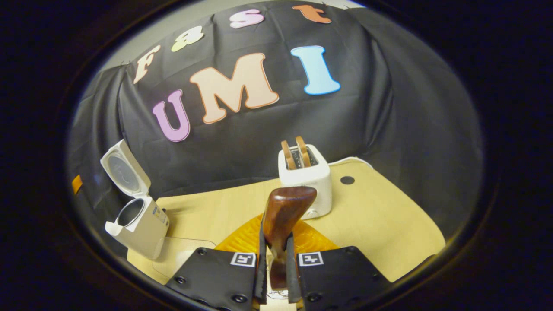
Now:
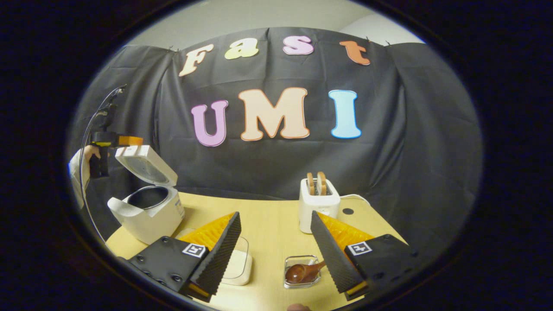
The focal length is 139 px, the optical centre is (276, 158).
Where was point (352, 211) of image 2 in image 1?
[353, 179]
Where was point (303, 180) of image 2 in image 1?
[280, 152]
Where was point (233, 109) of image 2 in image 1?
[189, 95]
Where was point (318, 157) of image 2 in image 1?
[298, 120]
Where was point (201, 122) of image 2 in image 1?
[164, 119]
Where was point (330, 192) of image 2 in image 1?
[315, 161]
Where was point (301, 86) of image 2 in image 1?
[256, 51]
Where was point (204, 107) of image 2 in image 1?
[162, 103]
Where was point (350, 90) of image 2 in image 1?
[315, 45]
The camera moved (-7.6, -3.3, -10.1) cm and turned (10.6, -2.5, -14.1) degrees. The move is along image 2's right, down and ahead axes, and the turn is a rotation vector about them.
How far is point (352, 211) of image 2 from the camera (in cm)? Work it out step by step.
Same point in image 1: (353, 179)
Lens distortion: too large to triangulate
Depth by eye ≈ 53.0 cm
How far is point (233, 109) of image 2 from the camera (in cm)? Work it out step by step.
Same point in image 1: (189, 95)
Lens distortion: too large to triangulate
Depth by eye ≈ 67.5 cm
